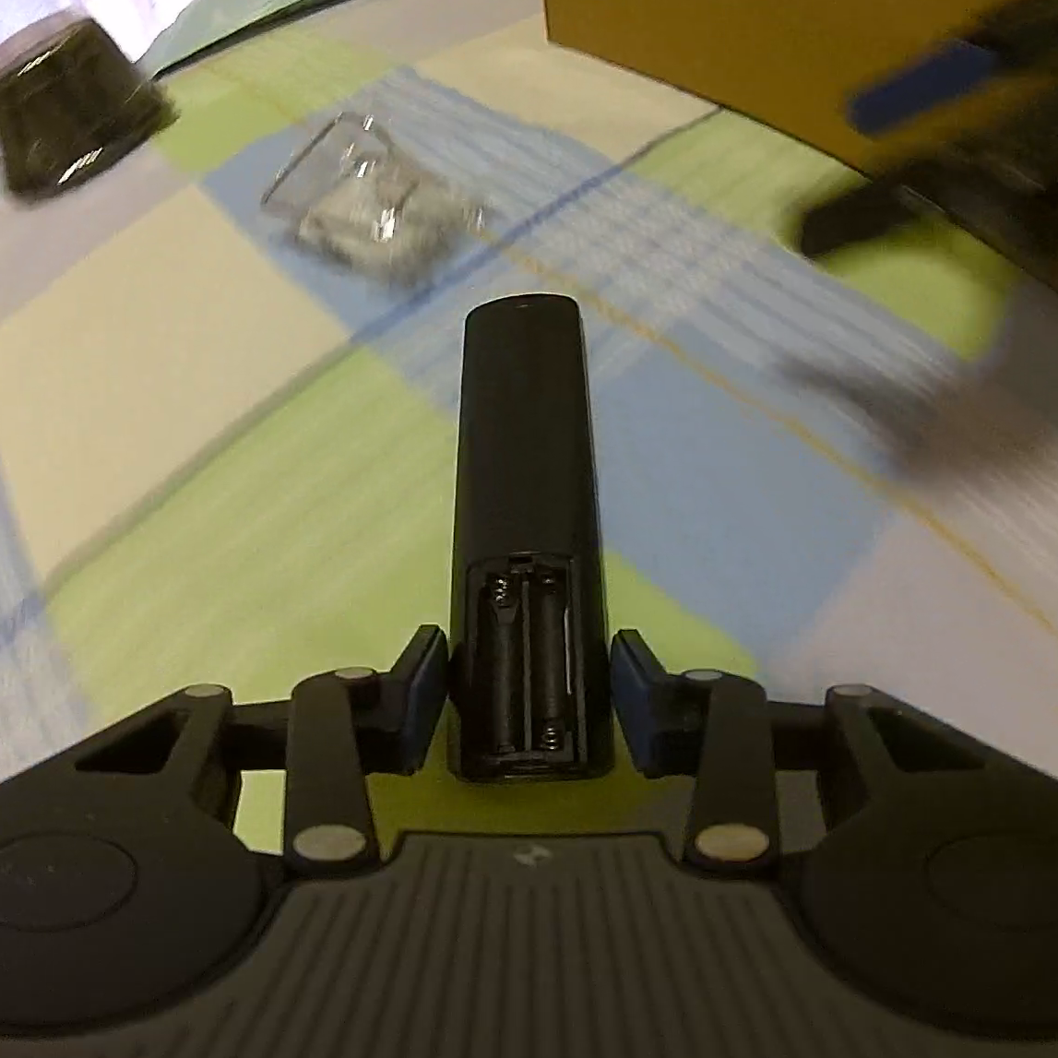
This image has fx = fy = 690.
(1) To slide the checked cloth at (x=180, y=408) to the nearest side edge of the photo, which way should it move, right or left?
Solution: left
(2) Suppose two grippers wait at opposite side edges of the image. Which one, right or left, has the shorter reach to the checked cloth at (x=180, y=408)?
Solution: left
